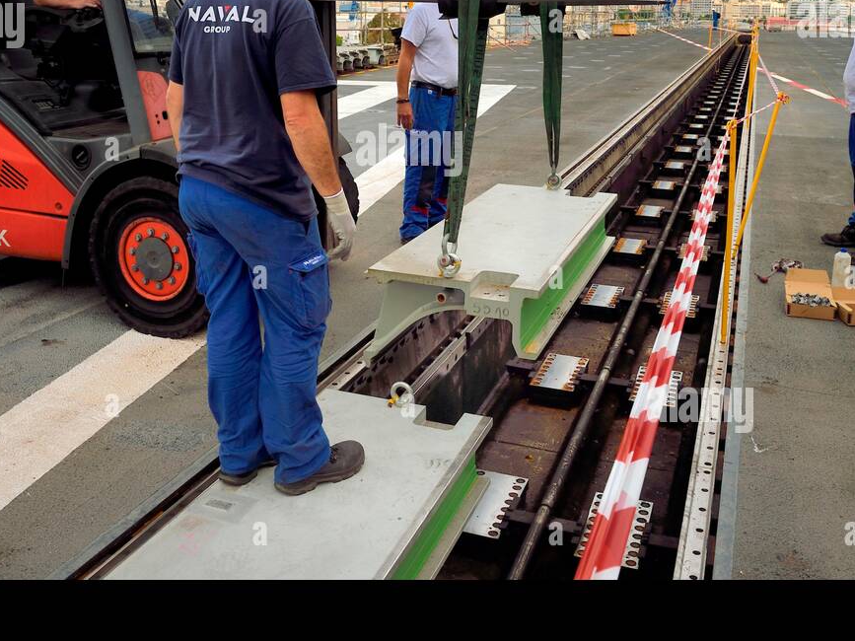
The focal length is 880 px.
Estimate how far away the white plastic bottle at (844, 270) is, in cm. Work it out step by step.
Endpoints: (844, 250), (842, 287)
Physical size: about 23.8 cm
Apparent size = sqrt((844 - 842)^2 + (287 - 250)^2) = 37 px
Depth = focal length * physical size / apparent size = 880 * 23.8 / 37 = 566.1 cm
